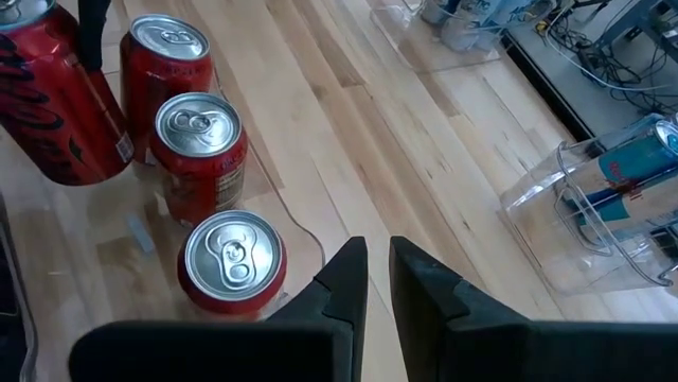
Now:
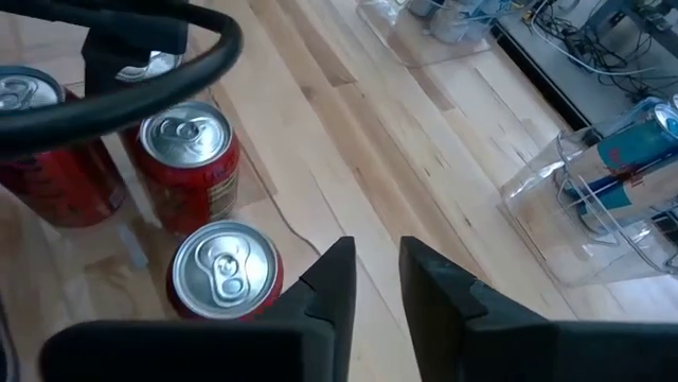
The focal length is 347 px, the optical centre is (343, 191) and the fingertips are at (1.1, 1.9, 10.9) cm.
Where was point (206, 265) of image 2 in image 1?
[215, 251]
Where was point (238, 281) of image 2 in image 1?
[245, 267]
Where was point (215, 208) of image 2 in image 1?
[222, 197]
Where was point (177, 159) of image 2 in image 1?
[188, 149]
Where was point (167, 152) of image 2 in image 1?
[180, 141]
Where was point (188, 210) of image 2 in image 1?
[195, 198]
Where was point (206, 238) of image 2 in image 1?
[215, 225]
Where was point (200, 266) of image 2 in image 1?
[210, 251]
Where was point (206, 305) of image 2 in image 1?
[215, 287]
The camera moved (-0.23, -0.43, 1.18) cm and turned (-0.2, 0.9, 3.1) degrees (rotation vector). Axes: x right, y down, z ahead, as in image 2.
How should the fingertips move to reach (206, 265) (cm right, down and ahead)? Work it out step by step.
In image 1: (215, 251)
Lens distortion: small
Without the rotation = (215, 251) rotated by (0.2, -0.9, -3.1) degrees = (212, 257)
Shift in y = 257 - 265 = -8 px, too small to triangulate
Depth ≈ 18.2 cm
Right of the camera = (x - centre x) * depth / focal length = (206 - 343) * 18.2 / 347 = -7.2 cm
Down from the camera = (y - centre y) * depth / focal length = (265 - 191) * 18.2 / 347 = 3.9 cm
From the fingertips = (right, down, depth) - fingertips = (-7.2, 3.9, 18.2) - (1.1, 1.9, 10.9) = (-8.3, 2.0, 7.3) cm
Between the fingers? no
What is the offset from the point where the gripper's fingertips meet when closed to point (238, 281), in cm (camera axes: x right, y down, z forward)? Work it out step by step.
In image 1: (245, 267)
Lens distortion: small, but the shift is too small to rely on once the turn is undone
Depth ≈ 18.3 cm
Right of the camera = (x - centre x) * depth / focal length = (238 - 343) * 18.3 / 347 = -5.5 cm
Down from the camera = (y - centre y) * depth / focal length = (281 - 191) * 18.3 / 347 = 4.7 cm
From the fingertips = (right, down, depth) - fingertips = (-5.5, 4.7, 18.3) - (1.1, 1.9, 10.9) = (-6.6, 2.8, 7.4) cm
Between the fingers? no
